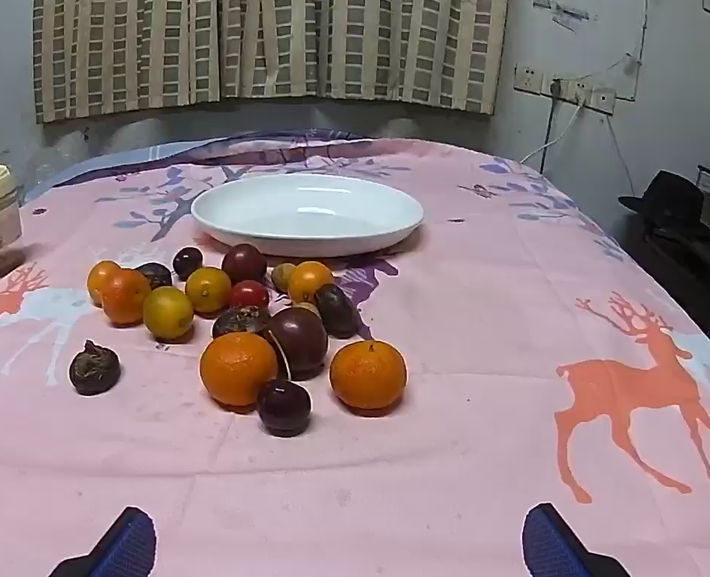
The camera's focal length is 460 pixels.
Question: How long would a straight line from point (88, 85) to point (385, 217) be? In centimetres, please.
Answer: 118.9

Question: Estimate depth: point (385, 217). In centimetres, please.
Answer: 54.4

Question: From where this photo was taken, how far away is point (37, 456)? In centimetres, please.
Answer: 20.0

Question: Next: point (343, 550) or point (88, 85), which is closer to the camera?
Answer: point (343, 550)

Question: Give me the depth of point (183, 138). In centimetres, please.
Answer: 133.5

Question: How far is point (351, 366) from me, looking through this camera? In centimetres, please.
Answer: 25.1

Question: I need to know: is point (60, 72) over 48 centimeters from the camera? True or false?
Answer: true

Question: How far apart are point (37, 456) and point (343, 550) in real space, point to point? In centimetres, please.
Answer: 18.0

